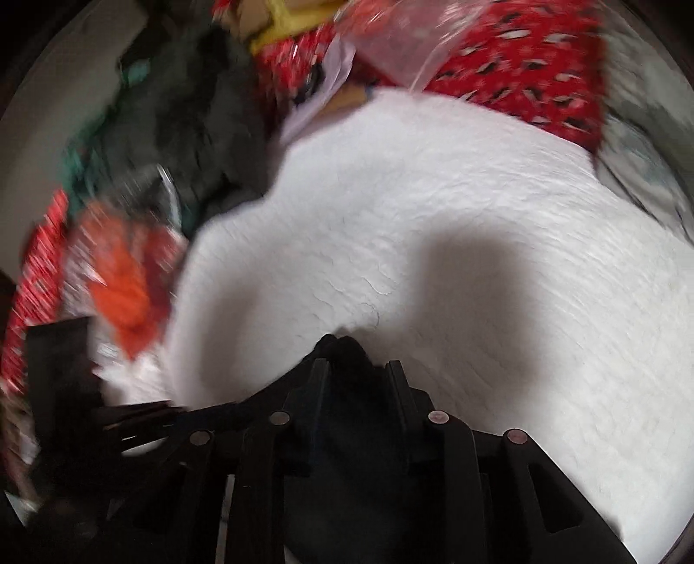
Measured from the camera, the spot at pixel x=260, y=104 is 40.9 centimetres away.
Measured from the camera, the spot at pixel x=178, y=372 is 24.3 centimetres away.
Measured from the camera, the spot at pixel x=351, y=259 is 21.4 centimetres away.
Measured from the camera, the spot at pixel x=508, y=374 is 13.6 centimetres away.
